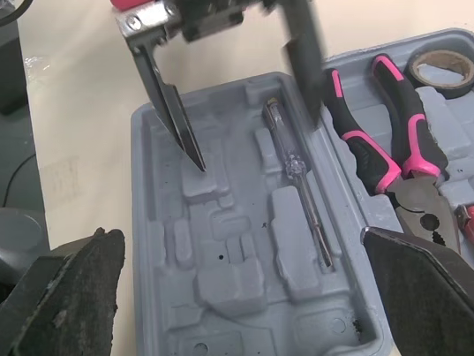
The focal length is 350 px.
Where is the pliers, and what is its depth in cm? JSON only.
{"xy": [406, 176], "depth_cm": 19.9}
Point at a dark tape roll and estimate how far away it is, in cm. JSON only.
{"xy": [445, 59], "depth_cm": 24.7}
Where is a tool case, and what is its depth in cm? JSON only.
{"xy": [243, 311], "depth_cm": 18.6}
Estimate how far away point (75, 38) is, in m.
0.379
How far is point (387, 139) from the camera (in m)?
0.221
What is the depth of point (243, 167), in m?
0.235
